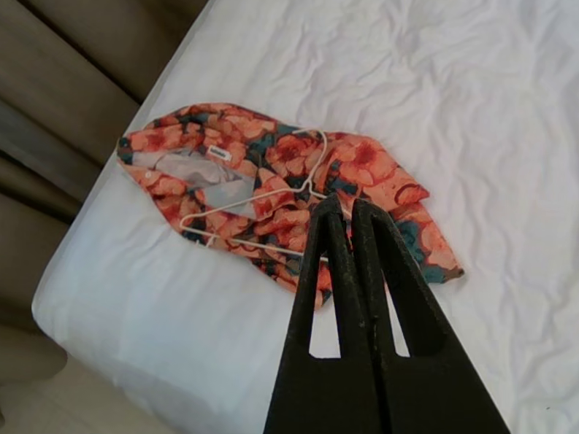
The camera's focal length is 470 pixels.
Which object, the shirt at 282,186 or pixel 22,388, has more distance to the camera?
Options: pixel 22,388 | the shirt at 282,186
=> pixel 22,388
